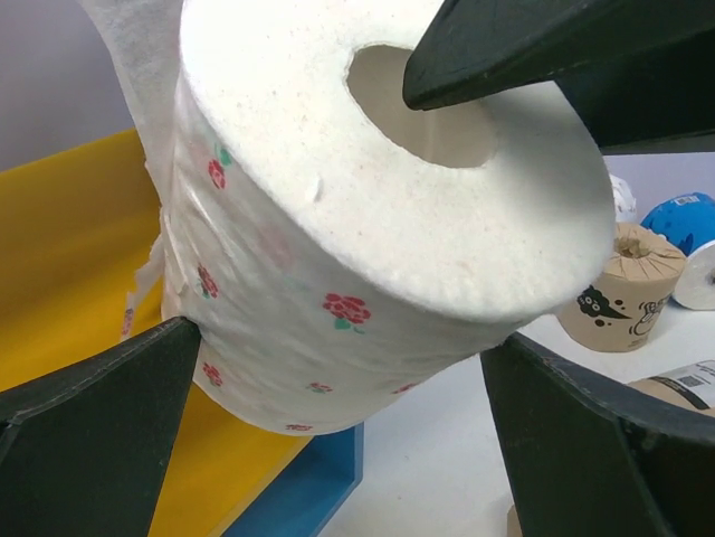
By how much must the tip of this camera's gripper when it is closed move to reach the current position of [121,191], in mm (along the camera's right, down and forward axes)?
(-117, -59, 102)

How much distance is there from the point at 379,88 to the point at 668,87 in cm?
7.5

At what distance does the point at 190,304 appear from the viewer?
0.423 ft

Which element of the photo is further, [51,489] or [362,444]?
[362,444]

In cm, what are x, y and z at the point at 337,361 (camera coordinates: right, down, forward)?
(-0.4, 2.1, 10.7)

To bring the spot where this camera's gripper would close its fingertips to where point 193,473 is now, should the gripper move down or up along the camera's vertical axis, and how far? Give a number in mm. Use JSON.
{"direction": "down", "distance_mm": 99}

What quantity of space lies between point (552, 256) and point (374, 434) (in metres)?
0.390

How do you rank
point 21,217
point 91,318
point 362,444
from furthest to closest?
point 362,444
point 21,217
point 91,318

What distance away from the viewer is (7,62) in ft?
1.056

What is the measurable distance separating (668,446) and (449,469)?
0.404 metres

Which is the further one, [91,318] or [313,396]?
[91,318]

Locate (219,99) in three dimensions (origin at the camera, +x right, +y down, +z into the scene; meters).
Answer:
(-0.025, -0.031, 0.088)

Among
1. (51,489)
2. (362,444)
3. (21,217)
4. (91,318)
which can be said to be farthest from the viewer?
(362,444)

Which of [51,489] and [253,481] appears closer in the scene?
[51,489]

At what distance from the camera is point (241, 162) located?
84 millimetres

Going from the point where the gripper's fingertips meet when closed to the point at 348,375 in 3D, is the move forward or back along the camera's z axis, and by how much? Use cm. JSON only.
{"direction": "back", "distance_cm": 3.7}

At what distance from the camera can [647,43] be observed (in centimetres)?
8.2

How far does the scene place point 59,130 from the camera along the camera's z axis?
1.163 ft

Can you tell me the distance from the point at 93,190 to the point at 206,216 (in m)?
0.185

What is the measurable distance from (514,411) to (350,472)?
32.5 cm

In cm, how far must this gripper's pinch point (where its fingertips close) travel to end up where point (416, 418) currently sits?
35.5

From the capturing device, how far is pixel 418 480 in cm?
42.1

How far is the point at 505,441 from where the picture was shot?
0.123 metres

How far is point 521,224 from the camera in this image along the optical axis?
0.343 feet

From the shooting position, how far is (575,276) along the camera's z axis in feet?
0.339

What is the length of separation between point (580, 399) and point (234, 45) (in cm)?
9.4

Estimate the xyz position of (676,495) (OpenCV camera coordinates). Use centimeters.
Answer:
(3.9, 2.8, 5.9)
